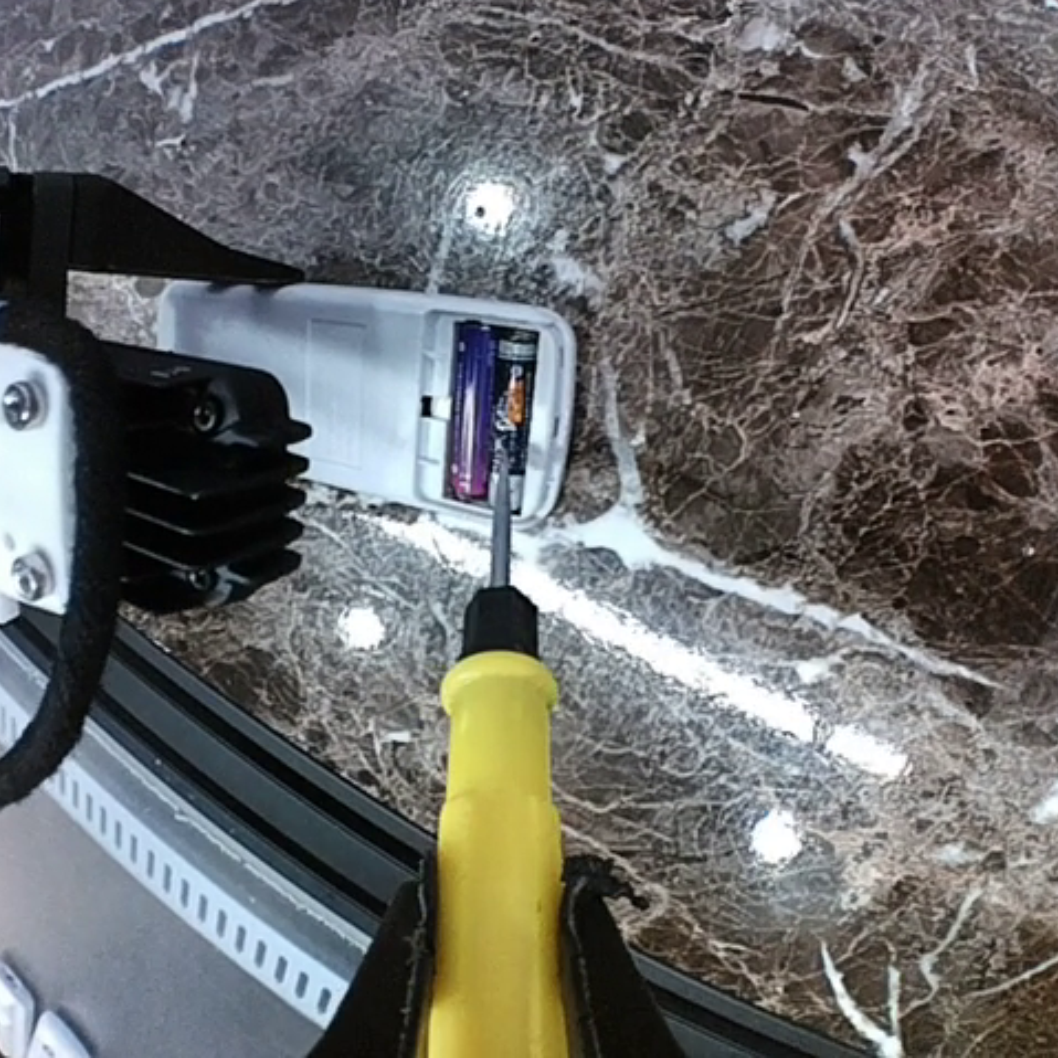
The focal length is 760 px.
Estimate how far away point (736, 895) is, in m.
0.186
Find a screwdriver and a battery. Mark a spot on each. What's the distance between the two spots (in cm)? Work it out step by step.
Screwdriver: pixel (495, 1008), depth ≈ 6.6 cm
Battery: pixel (475, 341), depth ≈ 17.6 cm
Offset in the image plane ≈ 9.3 cm
Depth offset = 17.6 − 6.6 = 11.0 cm
Total distance = √(offset in the image plane² + depth offset²) = √(9.3² + 11.0²) = 14.4 cm
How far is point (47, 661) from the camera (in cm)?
30.3
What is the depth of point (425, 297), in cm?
17.9
